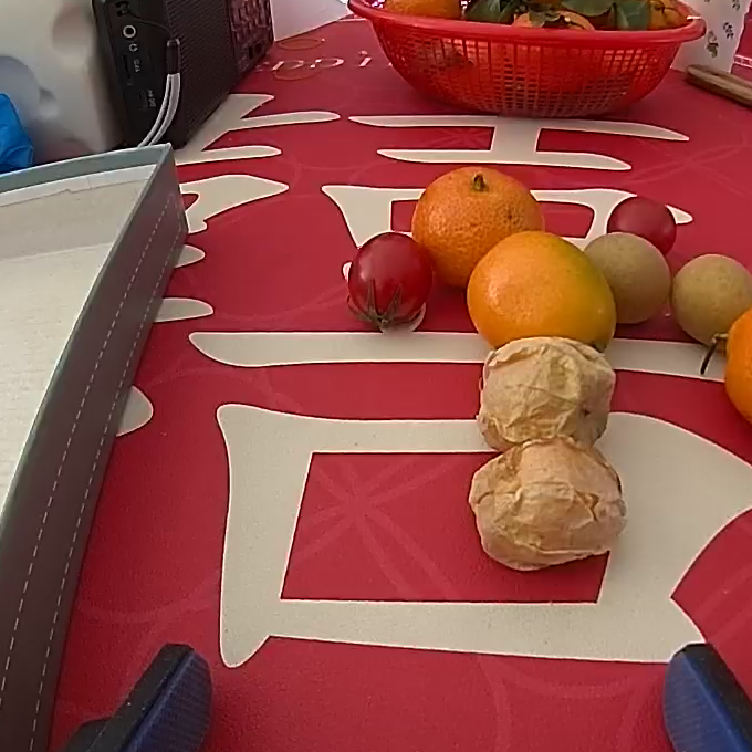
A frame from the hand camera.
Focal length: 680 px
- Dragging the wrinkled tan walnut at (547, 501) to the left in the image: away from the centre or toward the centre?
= toward the centre
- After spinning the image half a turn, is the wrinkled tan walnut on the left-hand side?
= yes
